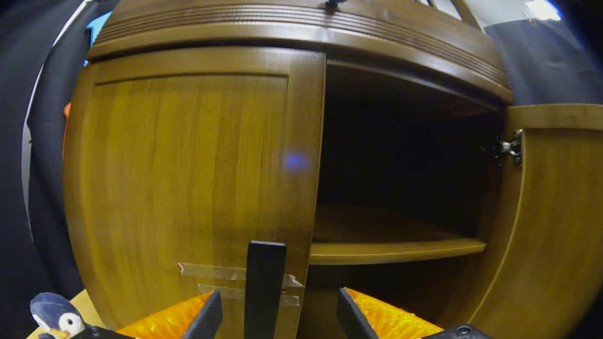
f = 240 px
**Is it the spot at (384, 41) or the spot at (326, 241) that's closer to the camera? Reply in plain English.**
The spot at (384, 41) is closer to the camera.

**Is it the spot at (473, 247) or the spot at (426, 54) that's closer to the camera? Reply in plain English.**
The spot at (426, 54) is closer to the camera.

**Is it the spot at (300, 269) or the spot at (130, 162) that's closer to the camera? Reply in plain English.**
The spot at (130, 162) is closer to the camera.

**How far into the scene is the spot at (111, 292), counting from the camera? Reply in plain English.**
Somewhere near 17.4 cm.

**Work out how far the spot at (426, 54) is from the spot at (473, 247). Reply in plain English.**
My estimate is 27.1 cm.

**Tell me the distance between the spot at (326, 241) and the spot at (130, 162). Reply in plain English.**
About 22.8 cm.

